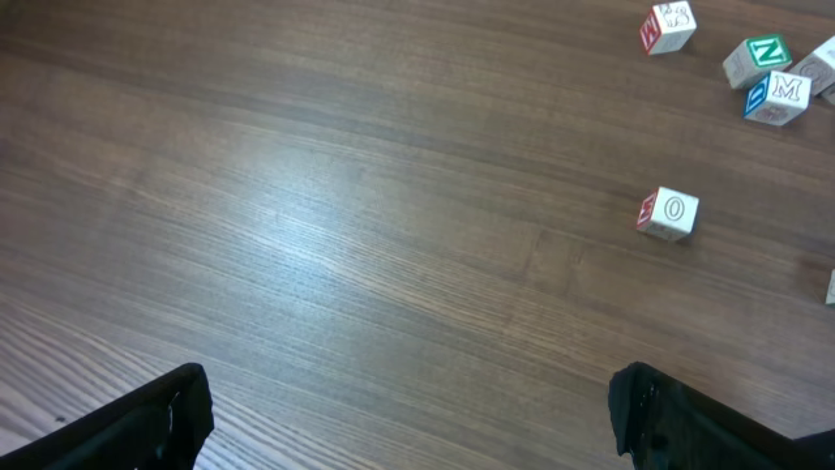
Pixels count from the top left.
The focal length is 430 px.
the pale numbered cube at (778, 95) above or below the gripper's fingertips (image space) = above
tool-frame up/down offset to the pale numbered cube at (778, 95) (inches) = up 1
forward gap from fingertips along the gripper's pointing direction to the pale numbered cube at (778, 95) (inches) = 11
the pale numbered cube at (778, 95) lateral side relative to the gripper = right
